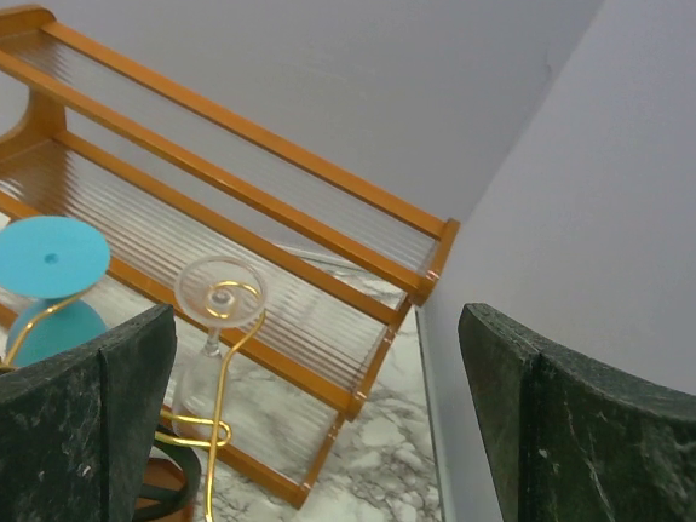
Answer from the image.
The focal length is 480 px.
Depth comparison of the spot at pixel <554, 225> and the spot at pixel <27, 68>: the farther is the spot at pixel <554, 225>.
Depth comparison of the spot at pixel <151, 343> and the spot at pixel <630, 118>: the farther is the spot at pixel <630, 118>.
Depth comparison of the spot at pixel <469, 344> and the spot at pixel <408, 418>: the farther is the spot at pixel <408, 418>.
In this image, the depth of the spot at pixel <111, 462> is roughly 10.4 cm.
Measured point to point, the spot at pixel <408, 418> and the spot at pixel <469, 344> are 53.6 cm apart.
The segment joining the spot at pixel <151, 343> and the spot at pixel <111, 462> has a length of 3.2 cm.
